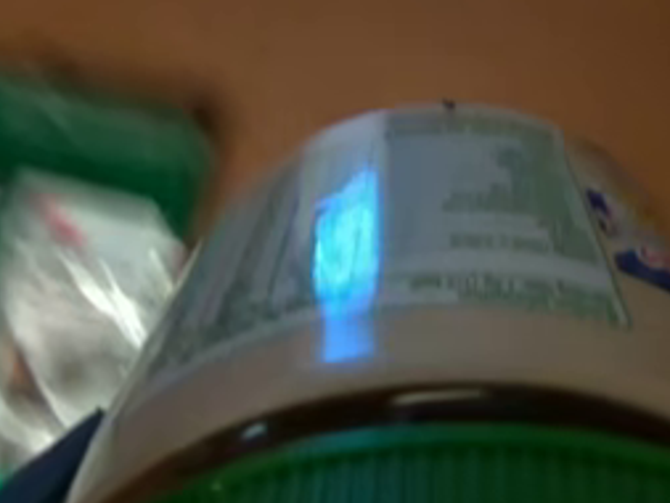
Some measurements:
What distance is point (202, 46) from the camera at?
34.7 cm

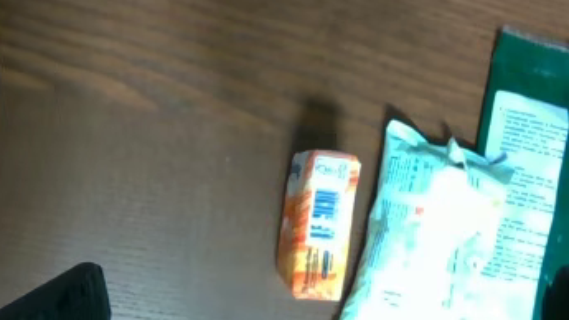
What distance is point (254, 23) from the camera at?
32.7 cm

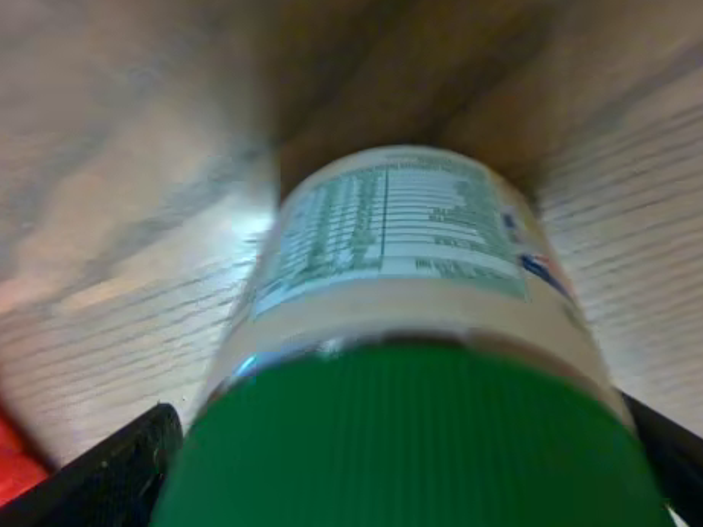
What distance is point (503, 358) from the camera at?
6.1 cm

